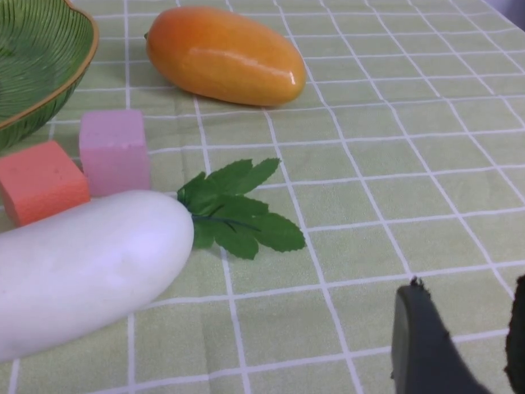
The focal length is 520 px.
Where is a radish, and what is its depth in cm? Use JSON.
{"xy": [36, 280], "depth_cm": 19.8}
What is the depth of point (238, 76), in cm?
35.5
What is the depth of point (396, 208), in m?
0.31
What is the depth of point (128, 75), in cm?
39.9
